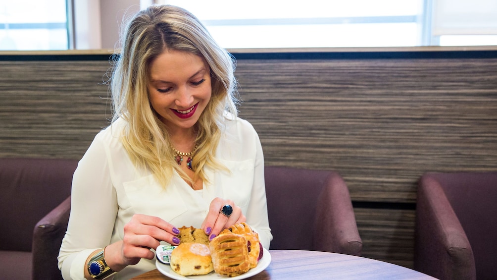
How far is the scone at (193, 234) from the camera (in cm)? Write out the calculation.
Endpoints: (177, 236), (208, 237)
Physical size: about 6.8 cm
Apparent size = sqrt((208 - 177)^2 + (237 - 236)^2) = 31 px
Focal length: about 420 px
Distance = focal length * physical size / apparent size = 420 * 6.8 / 31 = 92.1 cm
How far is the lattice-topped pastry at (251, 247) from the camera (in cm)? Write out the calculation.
Endpoints: (223, 230), (256, 266)
Physical size: about 10.1 cm
Apparent size = sqrt((256 - 223)^2 + (266 - 230)^2) = 49 px
Distance = focal length * physical size / apparent size = 420 * 10.1 / 49 = 86.6 cm
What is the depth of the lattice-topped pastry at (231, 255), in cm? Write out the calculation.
Endpoints: (230, 233), (230, 277)
Physical size: about 8.4 cm
Apparent size = 277 - 233 = 44 px
Distance = focal length * physical size / apparent size = 420 * 8.4 / 44 = 80.2 cm
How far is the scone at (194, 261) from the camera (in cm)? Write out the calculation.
Endpoints: (170, 260), (211, 260)
Physical size: about 8.1 cm
Apparent size = 211 - 170 = 41 px
Distance = focal length * physical size / apparent size = 420 * 8.1 / 41 = 83.0 cm
